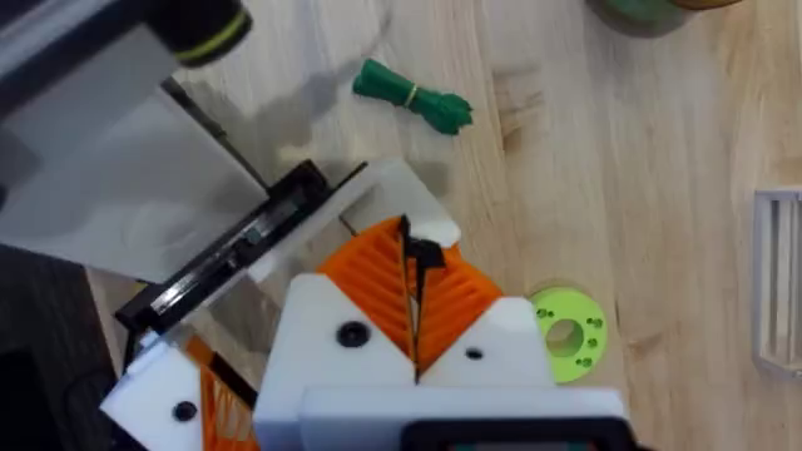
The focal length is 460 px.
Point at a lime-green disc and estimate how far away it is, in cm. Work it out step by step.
Position in the image: (569, 312)
Endpoints: (561, 286), (588, 373)
Apparent size = sqrt((588 - 561)^2 + (373 - 286)^2) = 91 px
Real size: about 8.8 cm
Depth = focal length * real size / apparent size = 460 * 8.8 / 91 = 44.5 cm
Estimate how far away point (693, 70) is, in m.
0.43
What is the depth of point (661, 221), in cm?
44.6
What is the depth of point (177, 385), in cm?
20.8
